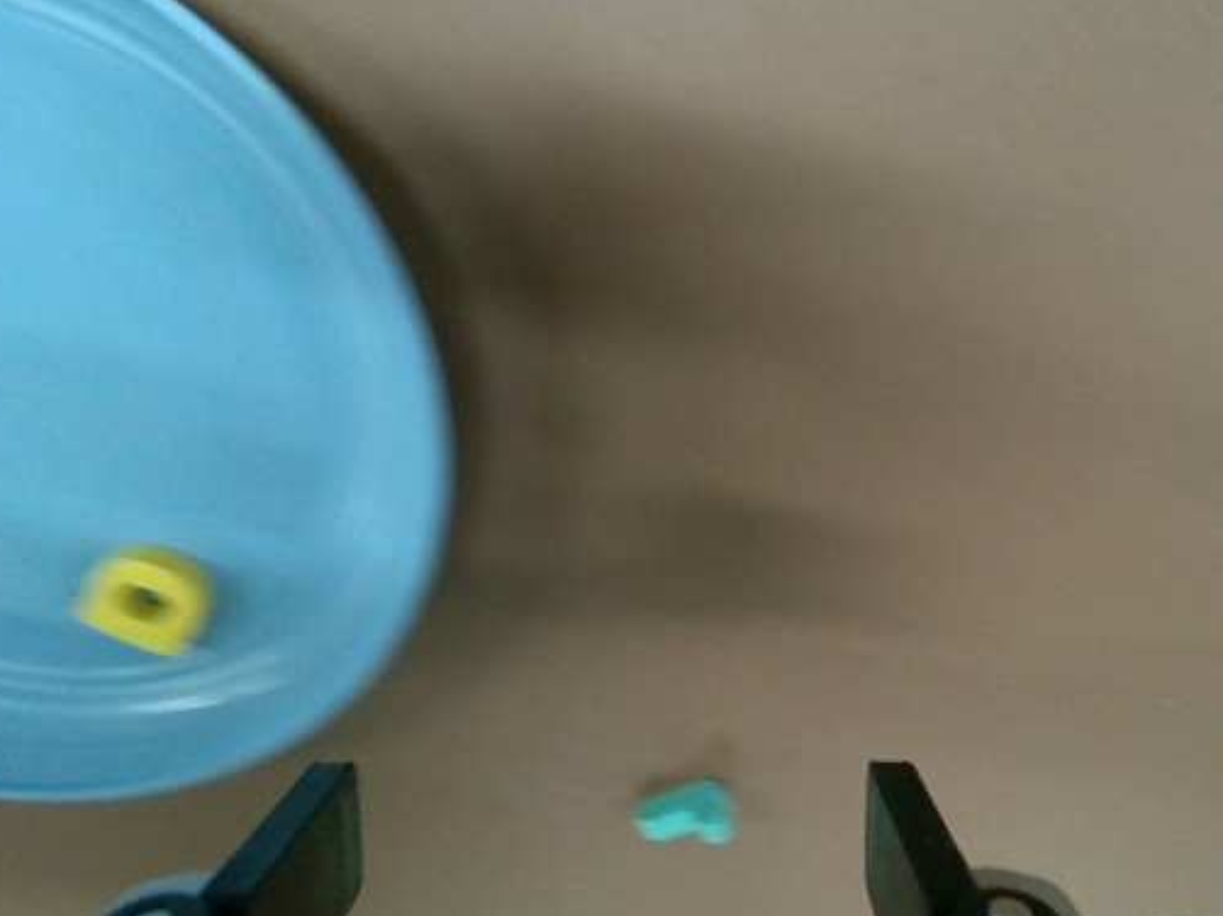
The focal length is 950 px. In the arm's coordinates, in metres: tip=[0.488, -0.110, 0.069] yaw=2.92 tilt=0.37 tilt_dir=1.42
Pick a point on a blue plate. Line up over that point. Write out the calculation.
Blue plate: at (159, 337)
Where the gripper would land: (620, 544)
Error right in the image: about -0.097 m
Error up in the image: about 0.058 m
Image right, in the arm's axes = (cos(yaw), sin(yaw)) = (cos(2.92), sin(2.92)) = (-0.976, 0.220)
Image up, in the arm's axes = (-sin(yaw), cos(yaw)) = (-0.220, -0.976)
Move = error right * image right + error up * image up = -0.097 * (-0.976, 0.220) + 0.058 * (-0.220, -0.976) = (0.082, -0.078) m
Target = tip + move = (0.488, -0.110) + (0.082, -0.078) = (0.570, -0.188) m
Distance to move = sqrt(0.082^2 + (-0.078)^2) = 0.113 m
Already lined up (within 0.02 m)? 0.113 >= 0.02, so no
